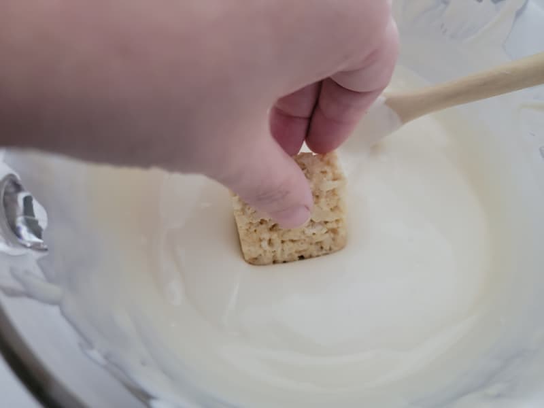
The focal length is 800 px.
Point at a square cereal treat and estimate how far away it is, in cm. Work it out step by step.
Location: (307, 235)
Opposite edges: (246, 260), (345, 181)
Span in the image = √((345 − 246)² + (260 − 181)²) = 127 px
True span ≈ 5.0 cm
Distance from the camera = focal length × true span / span in the image = 800 × 5.0 / 127 = 31.5 cm
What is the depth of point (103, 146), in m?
0.195
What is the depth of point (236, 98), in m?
0.205
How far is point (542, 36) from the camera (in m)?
0.361
